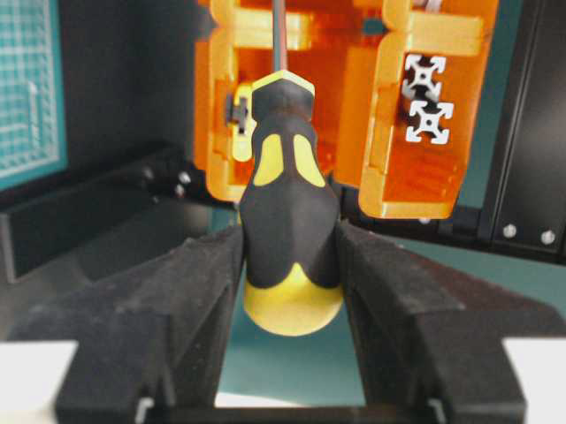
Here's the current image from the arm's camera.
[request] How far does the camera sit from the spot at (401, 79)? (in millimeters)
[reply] 322 mm.
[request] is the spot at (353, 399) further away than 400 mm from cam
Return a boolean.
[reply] True
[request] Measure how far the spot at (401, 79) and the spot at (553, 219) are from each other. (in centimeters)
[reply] 22.5 cm.
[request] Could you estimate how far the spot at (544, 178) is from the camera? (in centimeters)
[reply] 46.4 cm.
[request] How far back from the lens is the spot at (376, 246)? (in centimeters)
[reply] 12.3 cm.
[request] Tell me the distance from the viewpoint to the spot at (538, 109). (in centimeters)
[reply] 45.7 cm.
